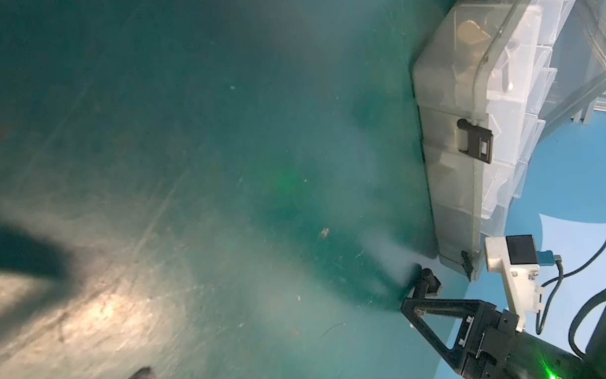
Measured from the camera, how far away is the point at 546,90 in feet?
0.976

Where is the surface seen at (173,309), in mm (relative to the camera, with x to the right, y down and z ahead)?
(-49, 42, 135)

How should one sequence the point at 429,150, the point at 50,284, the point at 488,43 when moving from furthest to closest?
the point at 429,150, the point at 488,43, the point at 50,284

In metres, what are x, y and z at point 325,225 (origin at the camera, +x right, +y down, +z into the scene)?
(0.014, 0.019, 0.194)

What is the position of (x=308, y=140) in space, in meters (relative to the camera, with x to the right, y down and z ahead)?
(0.003, -0.022, 0.158)

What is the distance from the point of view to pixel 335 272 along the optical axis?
222 millimetres

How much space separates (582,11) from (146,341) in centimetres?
51.8

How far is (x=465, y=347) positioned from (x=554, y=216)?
51.8 centimetres

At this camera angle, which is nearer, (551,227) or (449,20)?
(449,20)

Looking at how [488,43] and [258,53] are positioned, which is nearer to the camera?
[258,53]

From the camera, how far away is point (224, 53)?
4.43 inches

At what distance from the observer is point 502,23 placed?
7.23 inches

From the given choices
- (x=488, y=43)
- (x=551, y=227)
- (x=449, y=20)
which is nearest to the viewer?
(x=488, y=43)

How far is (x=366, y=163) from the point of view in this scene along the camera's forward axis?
204mm

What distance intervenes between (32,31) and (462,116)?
0.669ft

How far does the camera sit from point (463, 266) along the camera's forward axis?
364 millimetres

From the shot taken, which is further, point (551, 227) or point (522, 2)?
point (551, 227)

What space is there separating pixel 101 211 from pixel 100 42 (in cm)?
4.5

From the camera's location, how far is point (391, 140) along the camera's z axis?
0.217m

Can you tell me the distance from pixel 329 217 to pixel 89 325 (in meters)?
0.118

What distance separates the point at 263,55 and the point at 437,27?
149 millimetres

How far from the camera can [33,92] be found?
0.082m

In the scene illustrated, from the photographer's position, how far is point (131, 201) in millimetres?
108
